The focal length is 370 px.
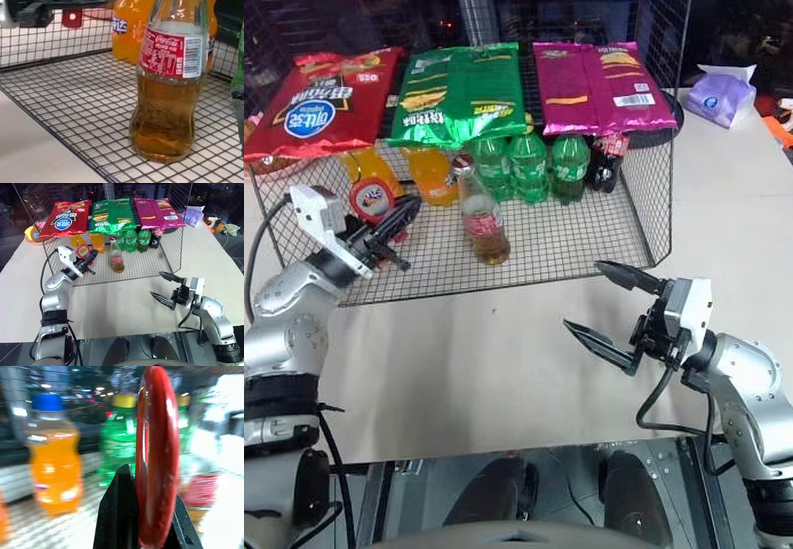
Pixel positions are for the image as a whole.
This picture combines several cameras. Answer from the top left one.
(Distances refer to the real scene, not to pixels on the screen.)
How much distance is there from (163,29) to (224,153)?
0.126 metres

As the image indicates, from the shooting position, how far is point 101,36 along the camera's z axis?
23.72 inches

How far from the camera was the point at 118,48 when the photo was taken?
512 millimetres

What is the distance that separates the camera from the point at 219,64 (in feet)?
1.631

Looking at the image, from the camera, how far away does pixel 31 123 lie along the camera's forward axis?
1.146 ft

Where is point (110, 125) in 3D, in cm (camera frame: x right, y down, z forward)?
(-1.2, 3.2, 36.2)

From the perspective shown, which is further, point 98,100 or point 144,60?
point 98,100

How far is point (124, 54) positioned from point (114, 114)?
0.148 metres

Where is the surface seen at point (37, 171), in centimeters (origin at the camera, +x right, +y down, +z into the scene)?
(-6.6, 6.2, 29.0)

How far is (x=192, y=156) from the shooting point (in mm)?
331

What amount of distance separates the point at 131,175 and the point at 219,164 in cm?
7.6

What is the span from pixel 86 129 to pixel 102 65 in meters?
0.167

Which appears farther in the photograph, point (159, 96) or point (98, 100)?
point (98, 100)

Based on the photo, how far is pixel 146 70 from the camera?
0.298 m

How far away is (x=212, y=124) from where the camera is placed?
1.253ft

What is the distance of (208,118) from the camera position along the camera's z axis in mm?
393

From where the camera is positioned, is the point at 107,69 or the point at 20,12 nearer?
the point at 20,12

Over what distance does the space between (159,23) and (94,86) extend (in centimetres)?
16.7

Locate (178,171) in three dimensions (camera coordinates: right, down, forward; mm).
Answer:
(44, 63, 310)

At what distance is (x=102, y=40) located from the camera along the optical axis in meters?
0.587

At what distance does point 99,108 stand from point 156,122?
99 mm
